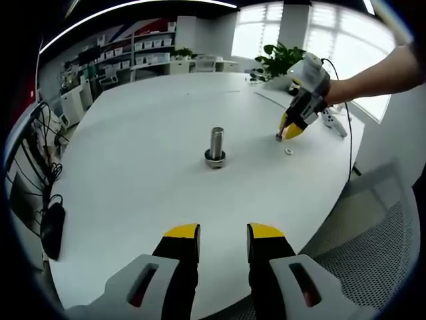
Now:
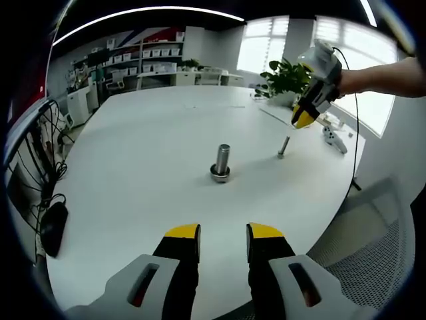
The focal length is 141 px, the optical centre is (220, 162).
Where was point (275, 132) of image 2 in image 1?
[271, 115]
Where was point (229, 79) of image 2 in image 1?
[224, 65]
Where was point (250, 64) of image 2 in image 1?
[245, 49]
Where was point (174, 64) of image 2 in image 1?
[167, 54]
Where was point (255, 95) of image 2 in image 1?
[251, 79]
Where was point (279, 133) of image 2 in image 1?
[276, 116]
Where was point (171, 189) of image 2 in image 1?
[165, 178]
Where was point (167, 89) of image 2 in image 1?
[161, 79]
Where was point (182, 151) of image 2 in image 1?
[175, 138]
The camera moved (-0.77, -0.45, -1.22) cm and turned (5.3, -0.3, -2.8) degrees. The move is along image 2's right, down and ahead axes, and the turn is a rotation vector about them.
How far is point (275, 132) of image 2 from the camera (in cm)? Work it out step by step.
In image 1: (271, 115)
Lens distortion: too large to triangulate
Depth by eye ~ 47.2 cm
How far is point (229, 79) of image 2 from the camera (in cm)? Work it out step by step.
In image 1: (224, 65)
Lens distortion: too large to triangulate
Depth by eye ~ 266.5 cm
